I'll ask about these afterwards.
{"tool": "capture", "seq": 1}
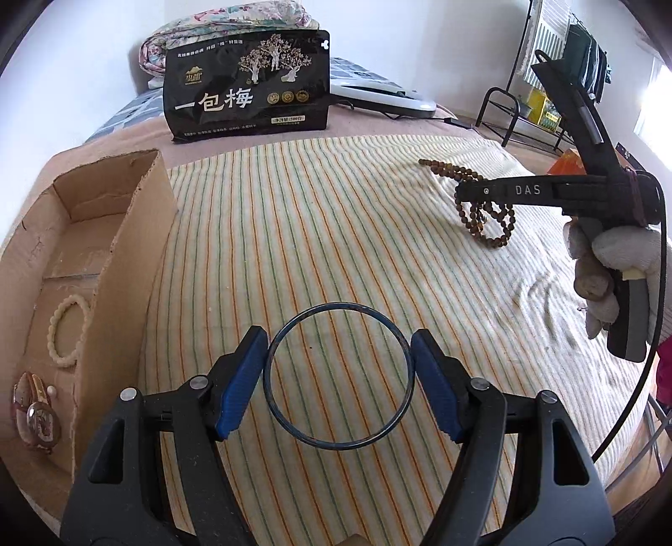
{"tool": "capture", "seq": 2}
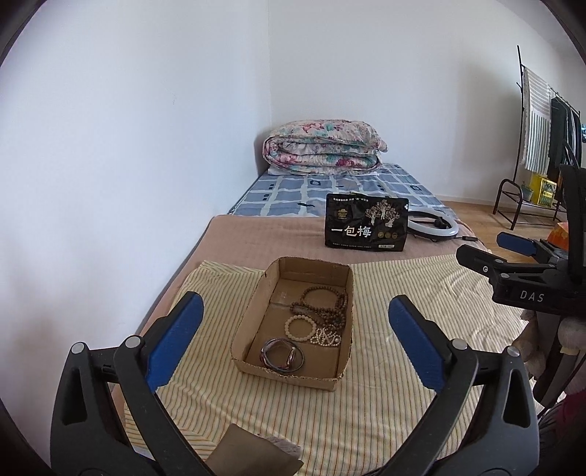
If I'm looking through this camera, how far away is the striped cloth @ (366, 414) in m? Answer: 0.240
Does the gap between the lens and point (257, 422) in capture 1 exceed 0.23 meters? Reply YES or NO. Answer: NO.
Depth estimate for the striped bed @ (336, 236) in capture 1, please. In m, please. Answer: 0.198
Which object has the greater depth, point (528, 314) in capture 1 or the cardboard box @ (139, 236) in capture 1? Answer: point (528, 314) in capture 1
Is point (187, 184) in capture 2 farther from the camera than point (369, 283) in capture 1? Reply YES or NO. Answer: YES.
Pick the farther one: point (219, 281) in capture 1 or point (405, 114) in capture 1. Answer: point (405, 114) in capture 1
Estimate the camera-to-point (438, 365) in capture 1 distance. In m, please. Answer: 0.084
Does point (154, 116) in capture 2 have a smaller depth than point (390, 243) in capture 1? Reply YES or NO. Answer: NO.
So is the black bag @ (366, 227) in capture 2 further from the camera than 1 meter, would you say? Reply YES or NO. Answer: NO.
